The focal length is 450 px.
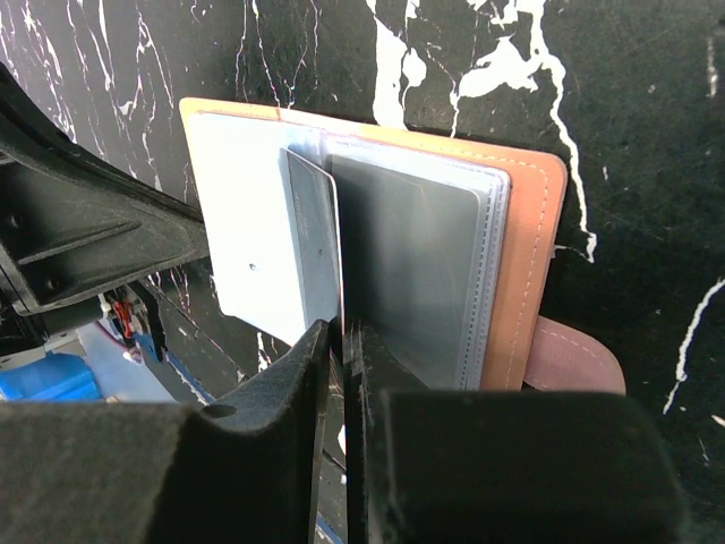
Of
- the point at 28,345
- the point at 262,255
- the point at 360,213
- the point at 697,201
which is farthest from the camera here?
the point at 28,345

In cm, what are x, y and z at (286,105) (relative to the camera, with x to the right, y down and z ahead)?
(-2.7, -5.9, 15.3)

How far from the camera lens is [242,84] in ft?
0.542

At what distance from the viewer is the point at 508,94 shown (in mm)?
100

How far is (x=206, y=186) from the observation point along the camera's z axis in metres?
0.188

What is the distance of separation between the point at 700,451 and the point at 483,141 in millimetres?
86

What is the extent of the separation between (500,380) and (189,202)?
0.182 metres

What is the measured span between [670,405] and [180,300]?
0.277 meters

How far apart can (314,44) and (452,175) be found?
6.3 cm

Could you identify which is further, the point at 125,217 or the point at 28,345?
the point at 28,345

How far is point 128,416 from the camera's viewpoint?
0.033 metres

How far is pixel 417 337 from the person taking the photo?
0.454 feet

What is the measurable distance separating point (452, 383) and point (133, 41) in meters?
0.215

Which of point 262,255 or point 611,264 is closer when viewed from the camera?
point 611,264

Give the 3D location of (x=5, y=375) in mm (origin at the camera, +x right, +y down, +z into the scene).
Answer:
(-555, 154, 683)

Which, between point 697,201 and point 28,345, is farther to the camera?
point 28,345

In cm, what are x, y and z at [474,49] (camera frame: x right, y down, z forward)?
(2.5, -5.2, 10.1)

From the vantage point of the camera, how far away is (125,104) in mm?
246

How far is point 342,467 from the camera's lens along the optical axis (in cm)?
22.5

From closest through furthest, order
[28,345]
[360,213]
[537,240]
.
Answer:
[537,240] → [360,213] → [28,345]

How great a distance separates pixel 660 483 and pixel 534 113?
0.085 metres

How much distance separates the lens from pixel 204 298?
0.881ft

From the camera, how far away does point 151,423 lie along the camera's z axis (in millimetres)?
32
